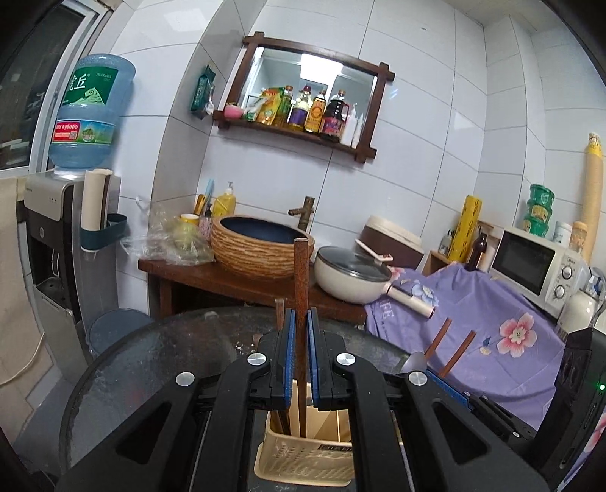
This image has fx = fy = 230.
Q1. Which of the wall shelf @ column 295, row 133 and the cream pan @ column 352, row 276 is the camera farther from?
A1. the wall shelf

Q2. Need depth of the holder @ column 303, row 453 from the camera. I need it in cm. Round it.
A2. 16 cm

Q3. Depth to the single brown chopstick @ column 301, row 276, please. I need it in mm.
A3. 127 mm

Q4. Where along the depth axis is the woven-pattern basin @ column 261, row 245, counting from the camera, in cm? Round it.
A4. 68 cm

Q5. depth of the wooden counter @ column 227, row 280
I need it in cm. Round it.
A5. 70 cm

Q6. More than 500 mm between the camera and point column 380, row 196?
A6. yep

